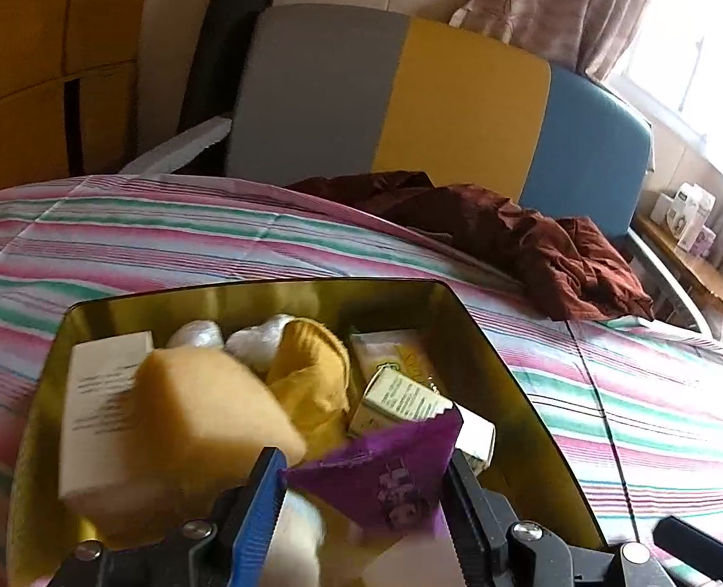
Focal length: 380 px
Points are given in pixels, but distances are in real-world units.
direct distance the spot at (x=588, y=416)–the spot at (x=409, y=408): 20.6 cm
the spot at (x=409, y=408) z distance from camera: 18.2 cm
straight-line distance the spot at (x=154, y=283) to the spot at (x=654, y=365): 58.2 cm
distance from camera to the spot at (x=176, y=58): 101.1 cm
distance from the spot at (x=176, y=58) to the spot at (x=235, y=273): 117.0 cm
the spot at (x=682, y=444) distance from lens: 28.2 cm
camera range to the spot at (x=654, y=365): 38.5 cm
